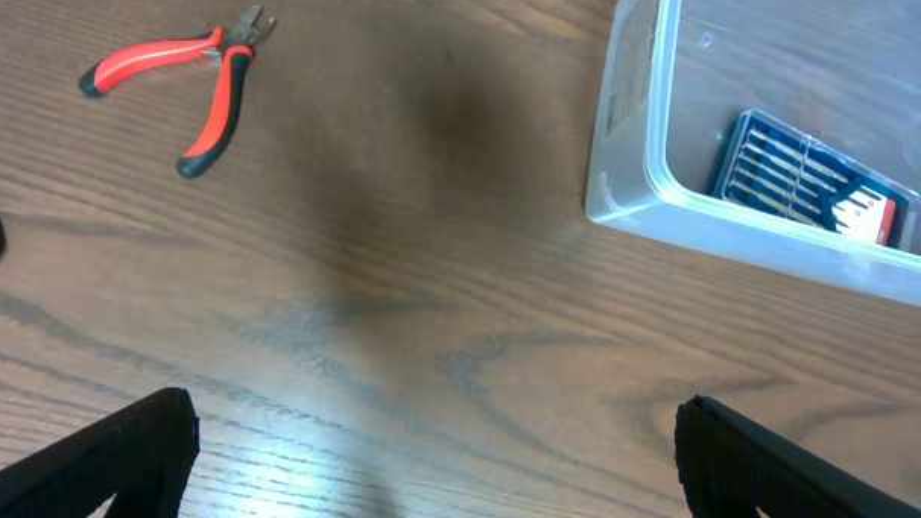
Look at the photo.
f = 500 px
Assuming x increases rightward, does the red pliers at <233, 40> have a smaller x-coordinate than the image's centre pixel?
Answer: yes
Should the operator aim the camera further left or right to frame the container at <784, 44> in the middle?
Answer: right
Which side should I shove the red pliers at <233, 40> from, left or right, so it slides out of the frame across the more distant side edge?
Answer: left
